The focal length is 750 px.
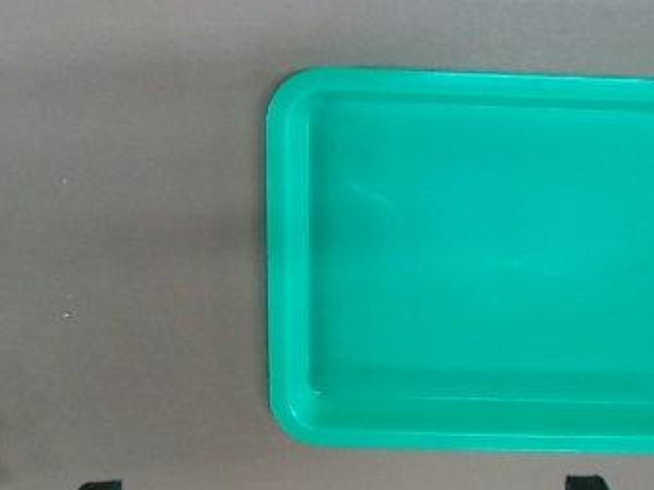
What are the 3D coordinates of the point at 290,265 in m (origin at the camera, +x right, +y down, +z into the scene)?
(-0.023, 0.013, 0.500)

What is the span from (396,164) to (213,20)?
149mm

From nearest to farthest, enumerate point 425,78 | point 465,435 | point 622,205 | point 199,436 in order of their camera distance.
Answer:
point 425,78 → point 622,205 → point 465,435 → point 199,436

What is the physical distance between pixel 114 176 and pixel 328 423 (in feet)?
0.735

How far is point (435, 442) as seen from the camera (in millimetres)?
528

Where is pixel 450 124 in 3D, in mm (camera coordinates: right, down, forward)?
(81, -79, 482)

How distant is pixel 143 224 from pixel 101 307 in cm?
7.1

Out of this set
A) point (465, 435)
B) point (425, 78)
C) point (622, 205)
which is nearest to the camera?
point (425, 78)

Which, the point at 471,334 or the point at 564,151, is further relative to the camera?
the point at 471,334

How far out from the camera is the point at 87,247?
0.529 m

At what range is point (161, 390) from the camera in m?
0.560

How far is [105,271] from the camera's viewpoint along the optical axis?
53.4cm

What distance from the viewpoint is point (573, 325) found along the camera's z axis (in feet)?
1.705

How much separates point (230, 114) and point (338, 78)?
0.080 metres

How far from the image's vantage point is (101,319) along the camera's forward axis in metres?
0.545

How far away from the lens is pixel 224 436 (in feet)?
1.865

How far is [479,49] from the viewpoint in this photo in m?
0.466

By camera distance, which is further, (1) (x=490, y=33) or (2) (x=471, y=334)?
(2) (x=471, y=334)

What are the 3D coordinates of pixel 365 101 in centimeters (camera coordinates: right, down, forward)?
(2.6, -9.3, 48.1)

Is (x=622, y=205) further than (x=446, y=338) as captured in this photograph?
No

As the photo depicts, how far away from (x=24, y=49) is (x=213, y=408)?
278 millimetres

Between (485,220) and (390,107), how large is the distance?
10.1cm

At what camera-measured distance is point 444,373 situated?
1.767 ft
